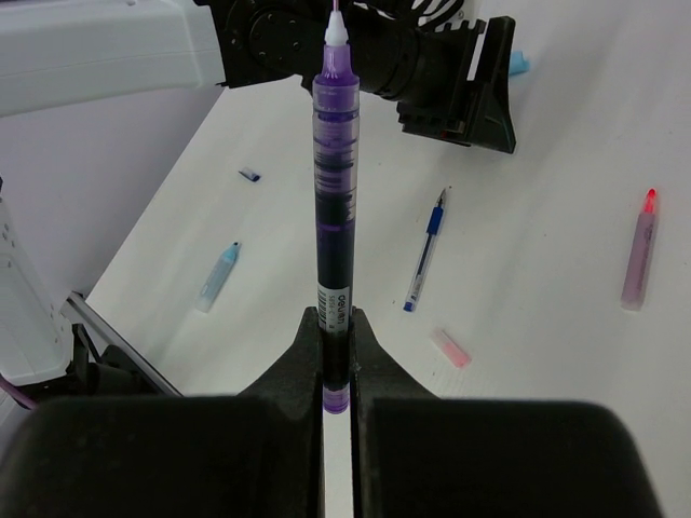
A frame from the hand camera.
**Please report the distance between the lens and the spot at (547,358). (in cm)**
approx. 33.1 centimetres

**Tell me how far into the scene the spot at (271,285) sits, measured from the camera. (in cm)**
approx. 51.6 centimetres

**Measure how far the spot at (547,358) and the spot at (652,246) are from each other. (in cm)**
approx. 12.0 centimetres

